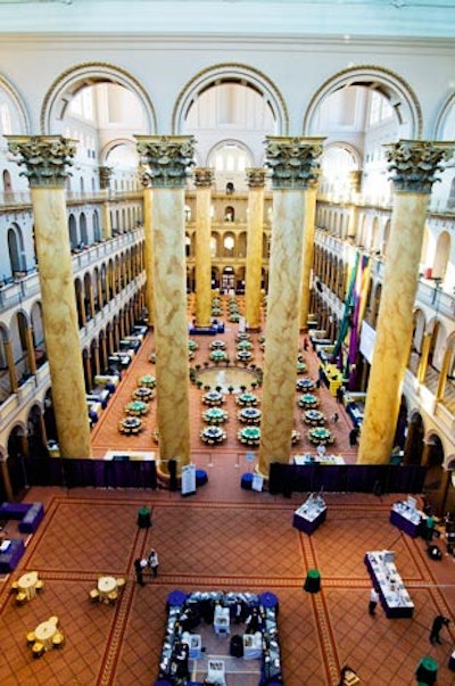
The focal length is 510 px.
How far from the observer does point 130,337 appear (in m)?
32.8

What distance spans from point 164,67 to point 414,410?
13.9 meters

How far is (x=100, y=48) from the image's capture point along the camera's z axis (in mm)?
12891

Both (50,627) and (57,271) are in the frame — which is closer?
(50,627)

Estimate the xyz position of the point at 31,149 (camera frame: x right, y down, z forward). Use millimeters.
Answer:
(-5158, -5083, 13500)

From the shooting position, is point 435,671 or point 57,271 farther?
point 57,271

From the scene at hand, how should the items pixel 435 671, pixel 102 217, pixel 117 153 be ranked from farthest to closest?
pixel 117 153
pixel 102 217
pixel 435 671

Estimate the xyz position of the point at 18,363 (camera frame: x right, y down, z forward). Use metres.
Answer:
(-8.43, 0.83, 20.73)

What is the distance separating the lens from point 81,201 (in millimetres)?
28797

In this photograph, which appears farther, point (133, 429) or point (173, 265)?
point (133, 429)

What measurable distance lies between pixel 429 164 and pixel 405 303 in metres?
3.76

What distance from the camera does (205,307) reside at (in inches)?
1389

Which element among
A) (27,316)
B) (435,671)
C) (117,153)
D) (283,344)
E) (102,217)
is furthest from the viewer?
(117,153)

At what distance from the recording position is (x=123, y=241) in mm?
34594

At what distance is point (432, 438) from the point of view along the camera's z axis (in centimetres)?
1748

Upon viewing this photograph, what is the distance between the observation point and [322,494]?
16797 mm

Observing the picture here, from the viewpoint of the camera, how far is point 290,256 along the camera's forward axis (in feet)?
47.8

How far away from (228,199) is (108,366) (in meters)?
26.0

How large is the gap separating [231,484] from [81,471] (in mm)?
4969

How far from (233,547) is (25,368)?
11.6 meters

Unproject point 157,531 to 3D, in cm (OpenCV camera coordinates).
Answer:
(-203, 547, 1488)

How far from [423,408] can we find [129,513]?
415 inches

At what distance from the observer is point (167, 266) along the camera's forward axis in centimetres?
1460
